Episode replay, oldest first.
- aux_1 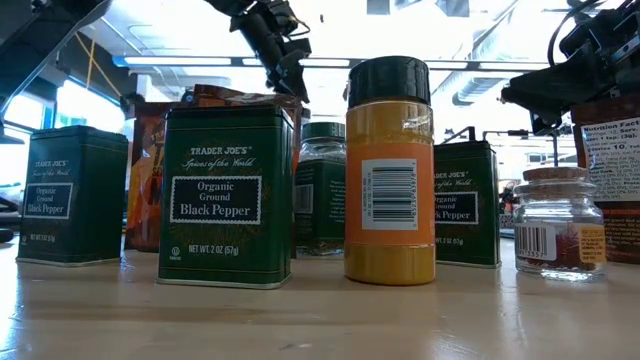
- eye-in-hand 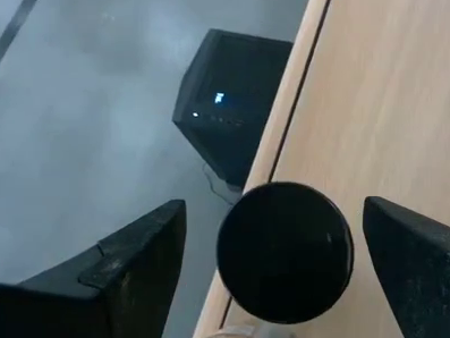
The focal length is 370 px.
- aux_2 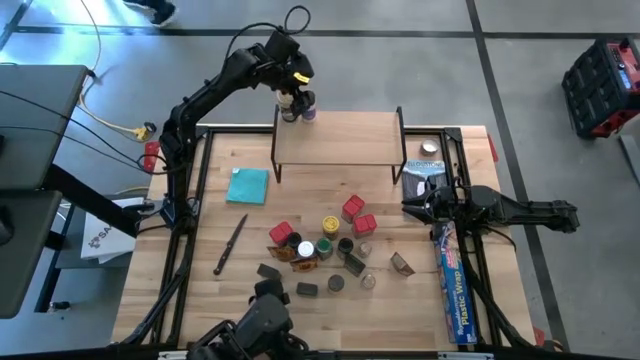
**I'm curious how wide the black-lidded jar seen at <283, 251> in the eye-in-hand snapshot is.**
43 millimetres

